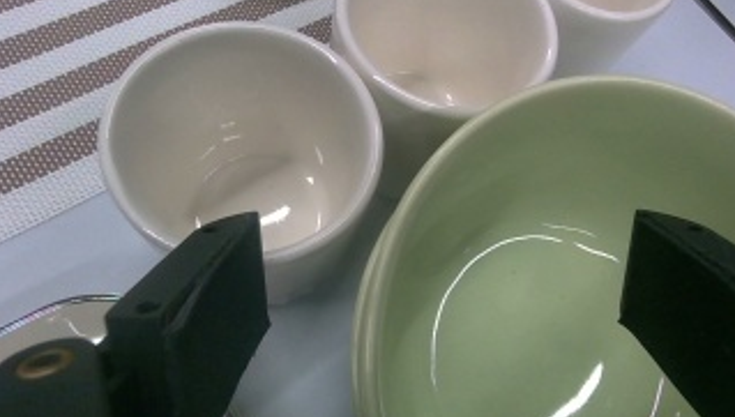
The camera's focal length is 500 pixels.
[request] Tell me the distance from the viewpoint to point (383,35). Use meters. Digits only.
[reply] 0.174
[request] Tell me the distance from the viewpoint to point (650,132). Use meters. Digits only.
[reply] 0.119
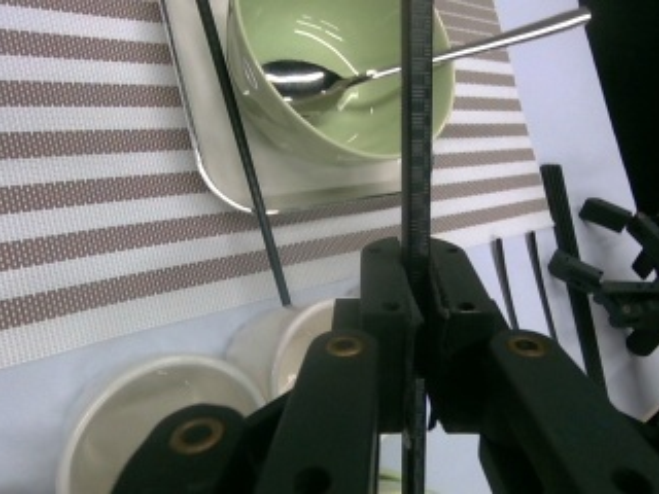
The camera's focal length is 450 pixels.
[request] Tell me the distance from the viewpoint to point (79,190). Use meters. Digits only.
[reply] 0.204
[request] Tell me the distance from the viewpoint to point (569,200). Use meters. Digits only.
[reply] 0.398
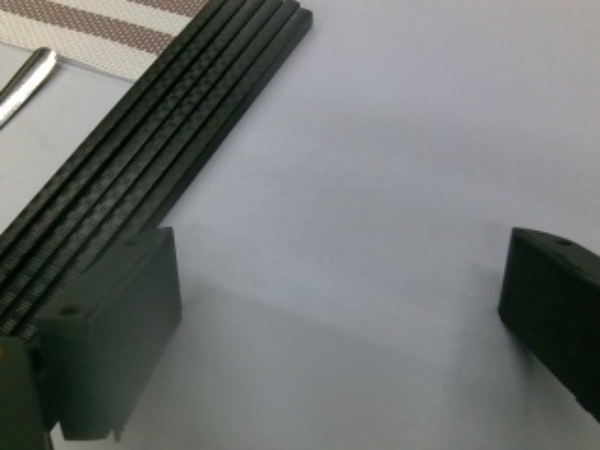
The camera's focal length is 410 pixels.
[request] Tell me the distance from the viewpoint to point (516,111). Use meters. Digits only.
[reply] 0.133
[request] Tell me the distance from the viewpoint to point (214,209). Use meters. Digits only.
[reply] 0.116
